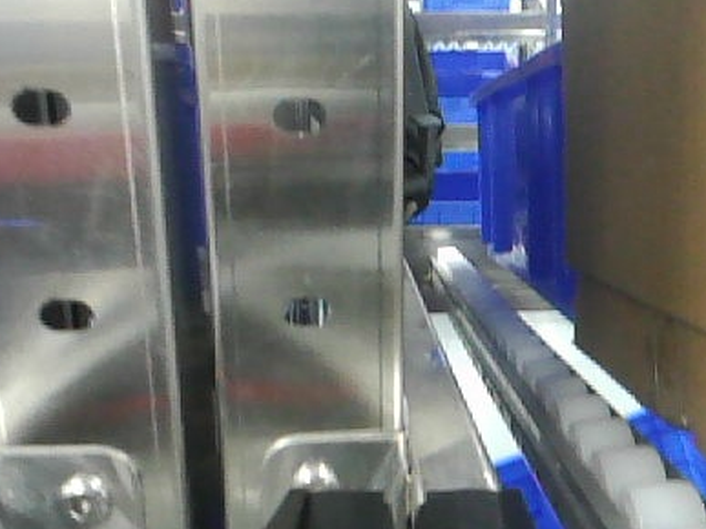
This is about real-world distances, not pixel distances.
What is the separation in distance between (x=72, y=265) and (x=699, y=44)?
22.6cm

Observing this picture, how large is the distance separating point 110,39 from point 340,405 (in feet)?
0.35

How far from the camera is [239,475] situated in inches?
9.55

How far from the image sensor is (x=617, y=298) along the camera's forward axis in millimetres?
425

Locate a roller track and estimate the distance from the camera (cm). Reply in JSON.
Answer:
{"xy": [646, 513], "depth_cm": 33.2}

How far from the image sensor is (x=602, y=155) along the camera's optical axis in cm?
43.9

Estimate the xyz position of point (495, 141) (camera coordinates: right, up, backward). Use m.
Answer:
(0.128, 0.111, -0.813)

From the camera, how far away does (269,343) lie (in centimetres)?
23.7

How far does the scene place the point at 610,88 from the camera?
423mm

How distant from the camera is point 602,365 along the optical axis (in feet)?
1.50

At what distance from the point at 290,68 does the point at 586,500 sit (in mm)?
235

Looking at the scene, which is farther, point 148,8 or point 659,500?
point 659,500

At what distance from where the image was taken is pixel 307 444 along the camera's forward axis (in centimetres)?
24.1

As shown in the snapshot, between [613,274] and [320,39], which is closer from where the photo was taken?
[320,39]

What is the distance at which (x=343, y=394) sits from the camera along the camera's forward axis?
240 millimetres

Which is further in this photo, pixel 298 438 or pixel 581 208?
pixel 581 208

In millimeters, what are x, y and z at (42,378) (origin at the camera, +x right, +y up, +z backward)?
(-78, -29, -230)

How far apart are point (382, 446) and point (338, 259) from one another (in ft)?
0.17
